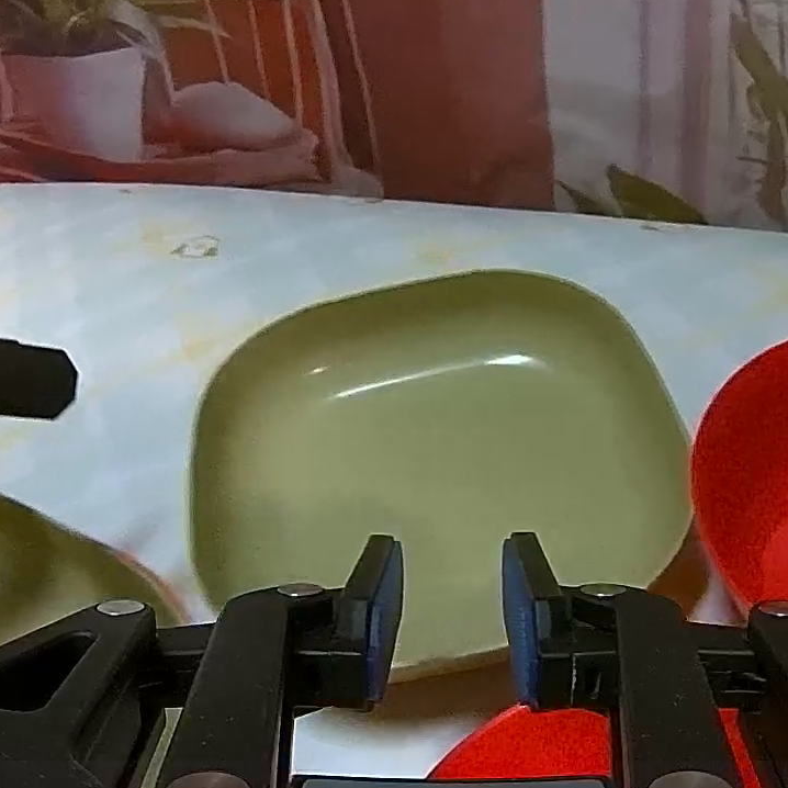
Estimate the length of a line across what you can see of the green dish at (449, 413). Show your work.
Physical span ≈ 14.8 cm
Edge pixels: (192, 534), (677, 416)
Span in pixels = √((677 - 192)² + (534 - 416)²) = 499 px
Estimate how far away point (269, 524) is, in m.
0.253
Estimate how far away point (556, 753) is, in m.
0.145
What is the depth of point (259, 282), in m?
0.364
